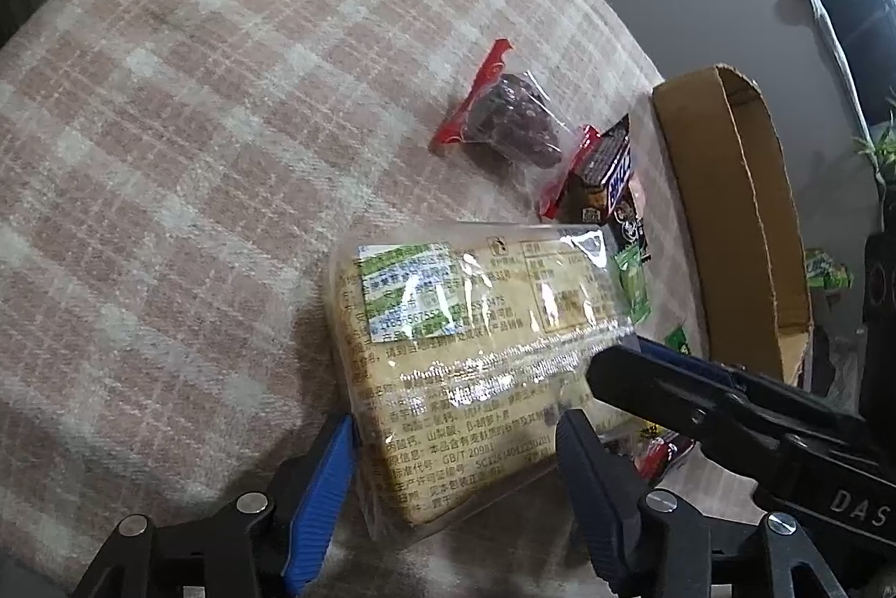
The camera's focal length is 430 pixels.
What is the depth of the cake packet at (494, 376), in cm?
13.9
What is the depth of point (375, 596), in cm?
13.8
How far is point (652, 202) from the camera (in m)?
0.27
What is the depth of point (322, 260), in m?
0.14
